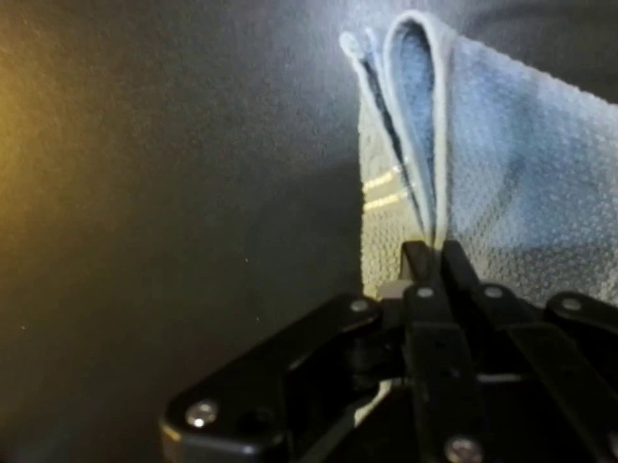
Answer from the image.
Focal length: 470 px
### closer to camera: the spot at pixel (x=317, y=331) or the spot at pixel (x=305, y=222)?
The spot at pixel (x=317, y=331)

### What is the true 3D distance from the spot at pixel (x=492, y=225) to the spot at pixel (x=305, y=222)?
0.115 m

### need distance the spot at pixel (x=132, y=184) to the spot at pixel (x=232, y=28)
0.108 m

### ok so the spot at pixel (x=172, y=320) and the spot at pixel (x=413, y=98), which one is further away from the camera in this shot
The spot at pixel (x=172, y=320)

